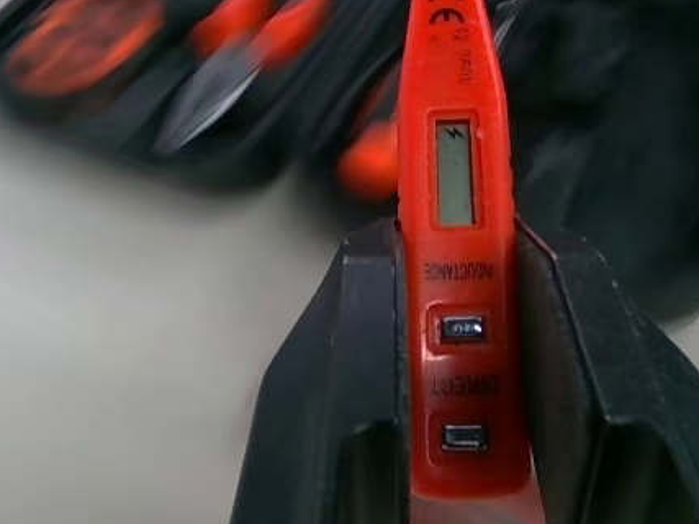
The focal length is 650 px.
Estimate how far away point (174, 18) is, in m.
0.250
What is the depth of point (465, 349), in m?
0.083
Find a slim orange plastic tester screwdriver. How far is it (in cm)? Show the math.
Location: (455, 207)
Edges: (400, 157), (508, 152)
Apparent size = √((508 - 400)² + (157 - 152)²) = 108 px
Real size ≈ 1.5 cm
Distance = focal length × real size / apparent size = 650 × 1.5 / 108 = 9.0 cm
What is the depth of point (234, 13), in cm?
24.9
